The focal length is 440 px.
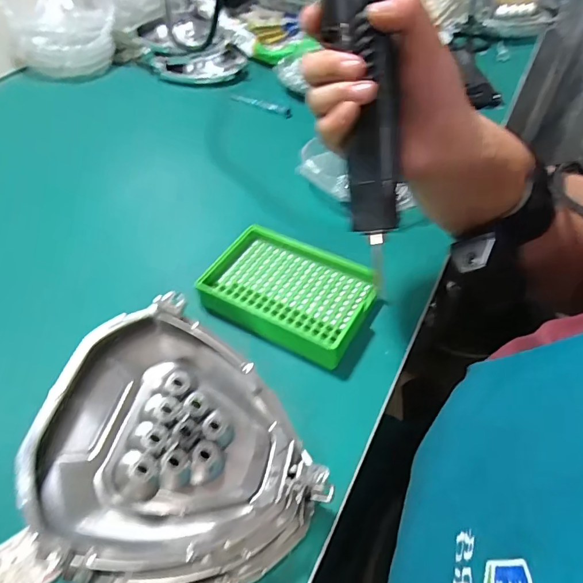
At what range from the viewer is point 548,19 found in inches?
29.04

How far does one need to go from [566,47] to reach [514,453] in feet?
3.040

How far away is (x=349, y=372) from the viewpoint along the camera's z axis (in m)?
0.349

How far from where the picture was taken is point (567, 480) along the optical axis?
0.197m

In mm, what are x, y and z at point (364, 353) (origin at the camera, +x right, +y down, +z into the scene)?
(60, 51, 360)

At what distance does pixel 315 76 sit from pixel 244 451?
229mm

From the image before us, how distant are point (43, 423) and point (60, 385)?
21 millimetres

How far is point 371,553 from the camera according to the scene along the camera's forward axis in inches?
16.60

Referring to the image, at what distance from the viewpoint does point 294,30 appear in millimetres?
699

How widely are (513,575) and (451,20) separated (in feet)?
2.771

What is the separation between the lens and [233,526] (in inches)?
9.16

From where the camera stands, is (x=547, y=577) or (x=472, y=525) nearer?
(x=547, y=577)

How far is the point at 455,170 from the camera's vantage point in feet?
0.986

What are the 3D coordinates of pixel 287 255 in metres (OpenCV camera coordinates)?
(-0.004, -0.034, 0.413)

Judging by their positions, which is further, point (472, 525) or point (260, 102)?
point (260, 102)

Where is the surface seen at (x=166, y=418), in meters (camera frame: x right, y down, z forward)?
(-0.068, 0.070, 0.238)

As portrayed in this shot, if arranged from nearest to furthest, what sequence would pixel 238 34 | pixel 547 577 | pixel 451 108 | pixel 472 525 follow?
pixel 547 577 < pixel 472 525 < pixel 451 108 < pixel 238 34

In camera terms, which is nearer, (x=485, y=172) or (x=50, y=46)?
(x=485, y=172)

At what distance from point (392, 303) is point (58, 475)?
11.11 inches

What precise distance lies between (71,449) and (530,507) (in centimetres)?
23.6

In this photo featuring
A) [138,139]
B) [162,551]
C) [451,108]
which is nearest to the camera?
[162,551]

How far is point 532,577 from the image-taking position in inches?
7.72

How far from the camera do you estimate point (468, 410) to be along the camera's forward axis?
0.940 ft
